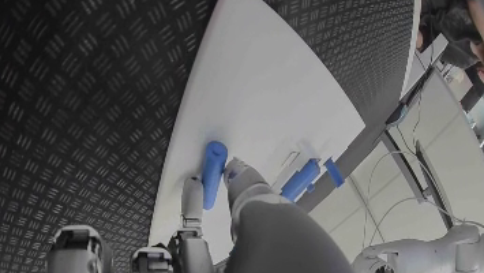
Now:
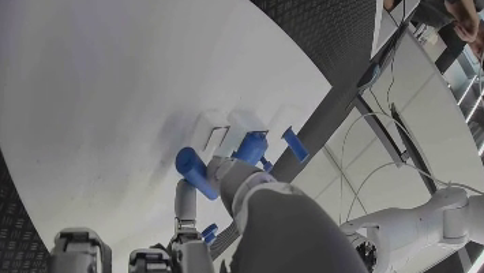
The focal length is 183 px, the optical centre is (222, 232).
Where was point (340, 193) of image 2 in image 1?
[362, 223]
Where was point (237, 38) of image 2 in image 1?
[317, 95]
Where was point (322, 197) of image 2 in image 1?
[344, 225]
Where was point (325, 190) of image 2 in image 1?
[347, 219]
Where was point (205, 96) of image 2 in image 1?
[290, 129]
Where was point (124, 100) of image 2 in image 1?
[254, 122]
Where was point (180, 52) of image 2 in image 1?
[289, 100]
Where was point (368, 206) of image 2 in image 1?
[388, 236]
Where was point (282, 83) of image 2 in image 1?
[333, 124]
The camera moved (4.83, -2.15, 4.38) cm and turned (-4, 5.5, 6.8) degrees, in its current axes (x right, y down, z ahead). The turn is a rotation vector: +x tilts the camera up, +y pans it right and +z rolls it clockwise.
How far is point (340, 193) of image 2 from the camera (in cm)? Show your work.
In image 1: (362, 223)
Lens distortion: too large to triangulate
Depth ≈ 119.1 cm
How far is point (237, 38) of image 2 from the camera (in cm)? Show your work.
In image 1: (317, 95)
Lens distortion: too large to triangulate
Depth ≈ 8.3 cm
